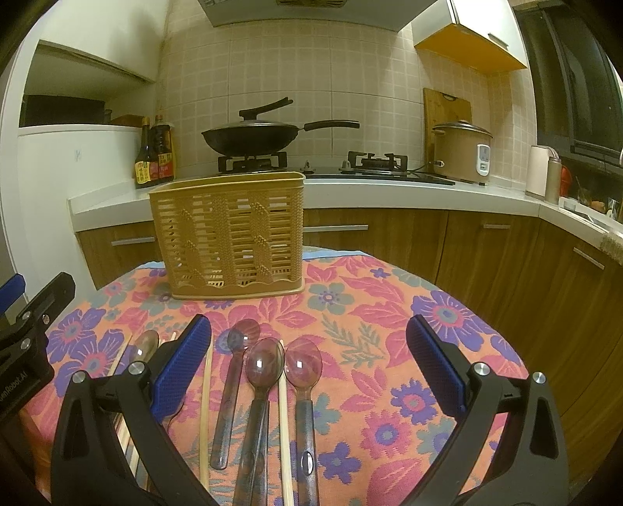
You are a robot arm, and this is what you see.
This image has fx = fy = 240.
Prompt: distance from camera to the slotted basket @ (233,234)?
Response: Approx. 0.259m

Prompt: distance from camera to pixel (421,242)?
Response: Approx. 0.550m

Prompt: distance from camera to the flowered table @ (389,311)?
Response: Approx. 0.269m

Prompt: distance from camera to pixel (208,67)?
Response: Approx. 0.751m

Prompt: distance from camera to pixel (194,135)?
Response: Approx. 0.877m

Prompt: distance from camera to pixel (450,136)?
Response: Approx. 0.732m

